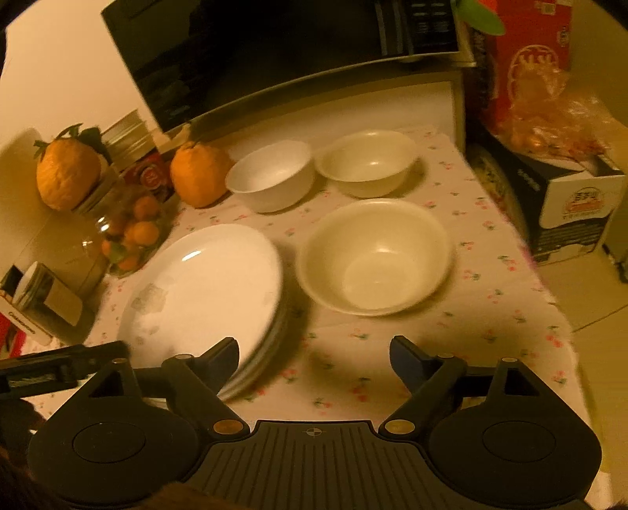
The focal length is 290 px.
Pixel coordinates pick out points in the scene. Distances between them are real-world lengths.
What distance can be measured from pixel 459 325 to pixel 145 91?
0.454 m

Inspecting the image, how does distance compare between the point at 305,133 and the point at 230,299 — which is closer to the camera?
the point at 230,299

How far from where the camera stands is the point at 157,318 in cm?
26.5

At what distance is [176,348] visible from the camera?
0.238 meters

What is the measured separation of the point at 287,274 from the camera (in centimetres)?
27.3

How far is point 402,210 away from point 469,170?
0.138m

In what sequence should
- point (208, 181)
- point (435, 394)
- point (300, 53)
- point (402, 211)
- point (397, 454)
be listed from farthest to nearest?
point (208, 181), point (300, 53), point (402, 211), point (435, 394), point (397, 454)

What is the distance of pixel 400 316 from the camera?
215 millimetres

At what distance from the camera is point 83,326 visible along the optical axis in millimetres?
304

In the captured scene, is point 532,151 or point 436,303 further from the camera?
point 532,151

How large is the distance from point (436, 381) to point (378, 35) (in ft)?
1.228

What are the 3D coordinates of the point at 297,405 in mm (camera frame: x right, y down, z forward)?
(-12, 95, 194)

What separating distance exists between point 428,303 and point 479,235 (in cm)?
8.8

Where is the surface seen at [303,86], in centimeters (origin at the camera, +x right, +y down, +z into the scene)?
(-1.6, -27.4, 37.2)

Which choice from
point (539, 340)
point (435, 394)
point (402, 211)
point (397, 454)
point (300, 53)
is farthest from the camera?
point (300, 53)

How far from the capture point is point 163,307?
10.72 inches

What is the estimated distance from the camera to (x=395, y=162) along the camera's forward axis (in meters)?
0.320

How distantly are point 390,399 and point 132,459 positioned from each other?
172mm

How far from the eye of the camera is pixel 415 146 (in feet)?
0.934

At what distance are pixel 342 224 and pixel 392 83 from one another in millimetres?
275

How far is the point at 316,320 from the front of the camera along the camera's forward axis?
235mm

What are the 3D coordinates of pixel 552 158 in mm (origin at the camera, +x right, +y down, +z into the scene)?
(432, -207, 373)

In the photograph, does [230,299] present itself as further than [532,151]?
No
